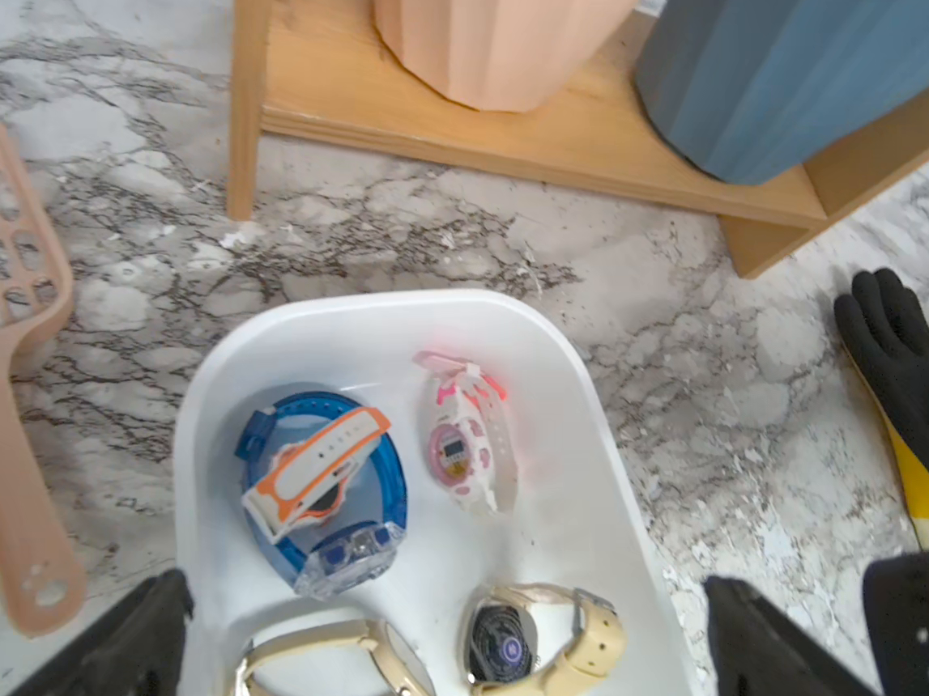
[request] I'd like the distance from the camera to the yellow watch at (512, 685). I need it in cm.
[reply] around 20.0 cm
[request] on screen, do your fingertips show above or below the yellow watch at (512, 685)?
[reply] above
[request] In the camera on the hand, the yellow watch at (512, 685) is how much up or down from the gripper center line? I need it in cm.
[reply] down: 12.2 cm
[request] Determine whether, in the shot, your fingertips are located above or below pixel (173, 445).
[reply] below
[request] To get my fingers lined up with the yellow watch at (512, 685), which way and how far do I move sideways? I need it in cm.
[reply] right: 2.6 cm
